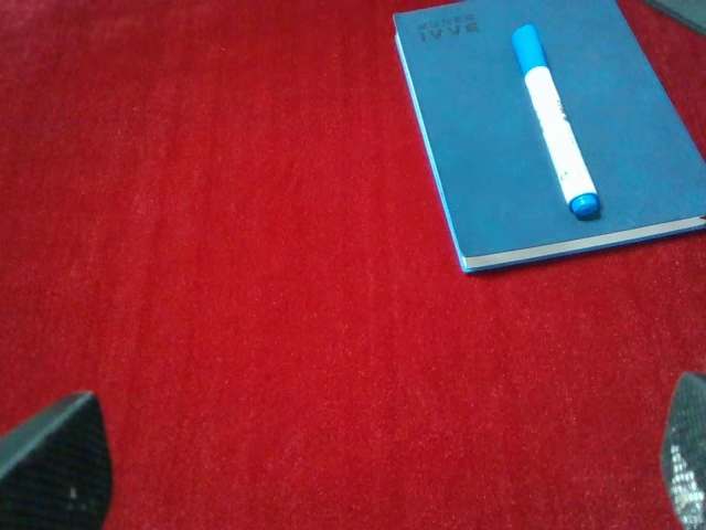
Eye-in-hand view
* **the pen at [569, 166] lateral offset from jaws:** Right: 0.118 m.
* **fingertip plane to the pen at [569, 166]:** 0.274 m.
* **the blue hardcover rectangular notebook at [509, 215] offset left or right:** Right: 0.085 m.
